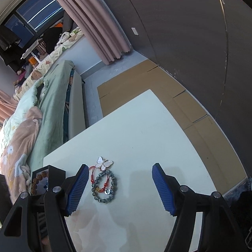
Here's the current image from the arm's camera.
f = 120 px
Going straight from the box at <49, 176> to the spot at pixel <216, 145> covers 755mm.
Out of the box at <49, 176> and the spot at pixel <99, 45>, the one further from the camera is the spot at pixel <99, 45>.
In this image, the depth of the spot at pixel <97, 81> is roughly 1444mm.
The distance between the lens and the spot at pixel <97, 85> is 1370mm.
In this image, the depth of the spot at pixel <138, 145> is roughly 248mm.
